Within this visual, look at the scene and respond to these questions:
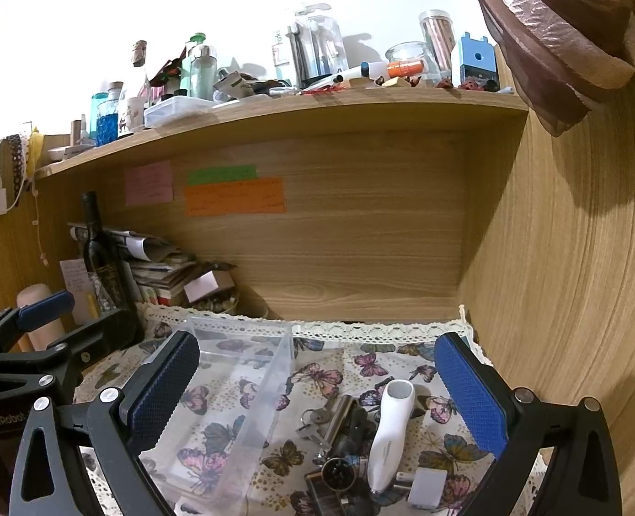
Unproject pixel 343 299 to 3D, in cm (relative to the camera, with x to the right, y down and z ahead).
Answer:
(4.9, 7.8, 53.1)

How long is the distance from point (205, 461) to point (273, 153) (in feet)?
1.548

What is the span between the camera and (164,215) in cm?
54.0

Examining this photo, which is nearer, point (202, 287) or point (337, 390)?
point (337, 390)

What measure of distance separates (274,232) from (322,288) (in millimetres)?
138

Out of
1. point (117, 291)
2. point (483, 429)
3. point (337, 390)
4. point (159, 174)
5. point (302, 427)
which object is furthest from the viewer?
point (159, 174)

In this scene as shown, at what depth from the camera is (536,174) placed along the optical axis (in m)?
0.208

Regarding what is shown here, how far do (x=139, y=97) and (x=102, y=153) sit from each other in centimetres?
9.4

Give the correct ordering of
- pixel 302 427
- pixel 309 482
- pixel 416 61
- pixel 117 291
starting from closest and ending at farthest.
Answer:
pixel 309 482, pixel 416 61, pixel 302 427, pixel 117 291

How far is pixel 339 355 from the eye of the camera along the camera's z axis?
0.417m

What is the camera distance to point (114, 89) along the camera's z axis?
0.303m

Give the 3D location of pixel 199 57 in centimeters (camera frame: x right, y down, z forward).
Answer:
(-18.2, -30.8, 32.6)

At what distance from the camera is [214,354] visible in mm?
422

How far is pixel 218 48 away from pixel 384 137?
0.387 metres

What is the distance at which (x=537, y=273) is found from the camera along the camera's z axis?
0.216 m

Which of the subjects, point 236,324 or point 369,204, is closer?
point 236,324

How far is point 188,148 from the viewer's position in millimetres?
413

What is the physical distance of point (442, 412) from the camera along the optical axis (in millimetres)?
283

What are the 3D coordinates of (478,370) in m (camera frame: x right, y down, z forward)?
(0.053, 0.037, 0.076)

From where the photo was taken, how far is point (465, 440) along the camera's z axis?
235 millimetres

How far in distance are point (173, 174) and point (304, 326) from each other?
39.7 cm

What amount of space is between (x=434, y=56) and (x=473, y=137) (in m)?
0.137

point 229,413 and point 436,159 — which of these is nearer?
point 229,413
